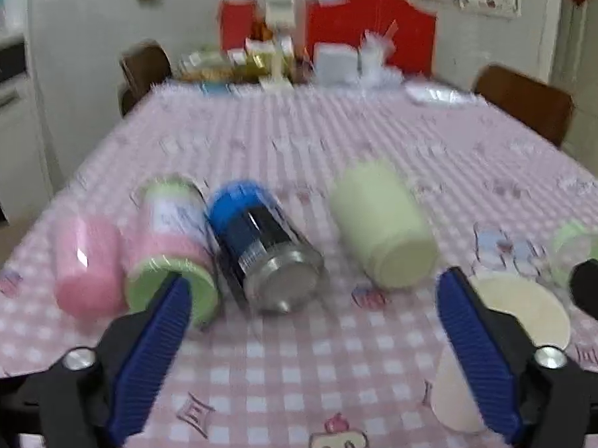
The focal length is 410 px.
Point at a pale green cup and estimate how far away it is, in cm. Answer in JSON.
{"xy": [384, 227], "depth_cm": 32.2}
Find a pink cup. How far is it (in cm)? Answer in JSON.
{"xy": [86, 245], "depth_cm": 27.4}
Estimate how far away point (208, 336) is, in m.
0.278
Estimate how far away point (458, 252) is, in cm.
39.6
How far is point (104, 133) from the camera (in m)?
1.445
